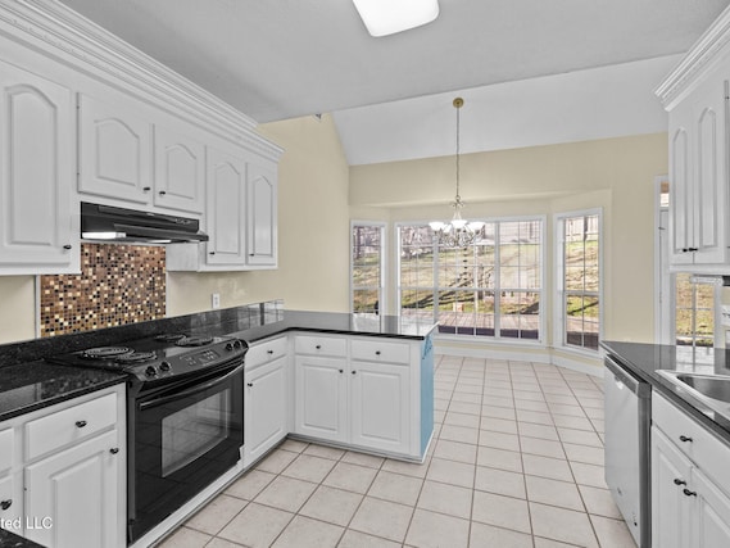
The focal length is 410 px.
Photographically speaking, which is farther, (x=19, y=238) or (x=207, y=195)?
(x=207, y=195)

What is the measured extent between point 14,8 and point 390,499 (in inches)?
117

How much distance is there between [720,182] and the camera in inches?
72.2

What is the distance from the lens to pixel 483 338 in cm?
626

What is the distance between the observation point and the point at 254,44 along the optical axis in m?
2.23

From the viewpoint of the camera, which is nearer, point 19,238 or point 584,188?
point 19,238

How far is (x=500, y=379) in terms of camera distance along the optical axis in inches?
199

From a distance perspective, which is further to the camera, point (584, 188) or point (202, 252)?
point (584, 188)

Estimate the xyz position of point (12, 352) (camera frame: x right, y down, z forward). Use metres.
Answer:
(-1.64, 0.36, 1.82)

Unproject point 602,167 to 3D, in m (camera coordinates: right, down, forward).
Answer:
(2.87, -1.29, 5.03)

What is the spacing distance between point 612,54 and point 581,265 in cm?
358

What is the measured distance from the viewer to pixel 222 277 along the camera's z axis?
3.31 m

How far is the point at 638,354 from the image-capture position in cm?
219

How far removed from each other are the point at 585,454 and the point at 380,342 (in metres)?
1.74

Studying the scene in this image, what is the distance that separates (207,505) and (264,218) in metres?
2.07

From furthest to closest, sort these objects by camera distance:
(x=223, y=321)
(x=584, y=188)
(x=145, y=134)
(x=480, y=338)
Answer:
(x=480, y=338) > (x=584, y=188) > (x=223, y=321) > (x=145, y=134)

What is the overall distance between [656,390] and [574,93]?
400cm

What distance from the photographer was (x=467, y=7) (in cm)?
195

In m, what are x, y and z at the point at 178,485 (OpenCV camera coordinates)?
(-0.94, 1.07, 2.01)

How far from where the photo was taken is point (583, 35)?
221 cm

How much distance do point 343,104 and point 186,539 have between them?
2.93 metres

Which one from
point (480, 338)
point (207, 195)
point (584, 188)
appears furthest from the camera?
point (480, 338)

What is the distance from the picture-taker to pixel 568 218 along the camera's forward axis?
18.4 ft
